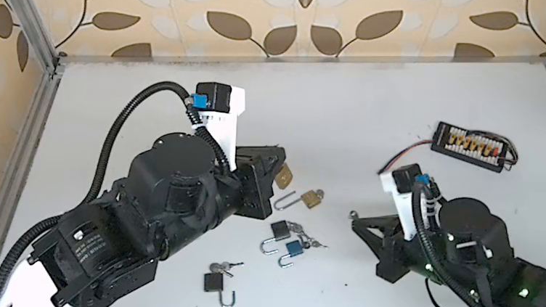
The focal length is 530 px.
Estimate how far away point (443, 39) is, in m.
1.222
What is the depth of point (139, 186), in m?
0.453
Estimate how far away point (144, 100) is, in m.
0.608
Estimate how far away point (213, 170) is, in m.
0.461
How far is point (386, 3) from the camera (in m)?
1.152
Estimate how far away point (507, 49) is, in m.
1.246
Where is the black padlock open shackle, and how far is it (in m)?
(213, 281), 0.898 m
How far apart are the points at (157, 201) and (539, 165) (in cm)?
86.3
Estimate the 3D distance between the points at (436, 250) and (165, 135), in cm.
38.5
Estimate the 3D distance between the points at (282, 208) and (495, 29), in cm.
64.4
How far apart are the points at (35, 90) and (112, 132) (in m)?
0.755
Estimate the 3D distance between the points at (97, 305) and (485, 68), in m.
1.045
